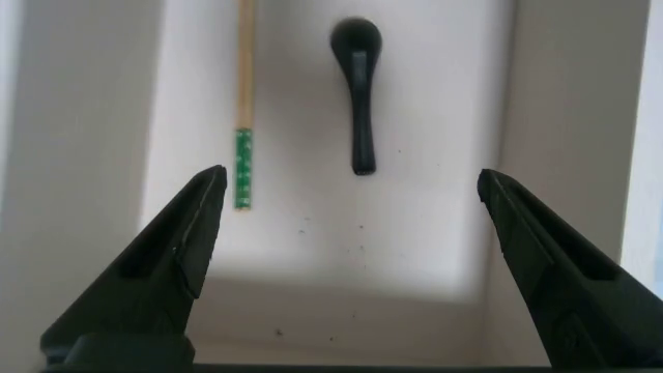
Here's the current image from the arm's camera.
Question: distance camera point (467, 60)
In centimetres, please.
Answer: 23.4 centimetres

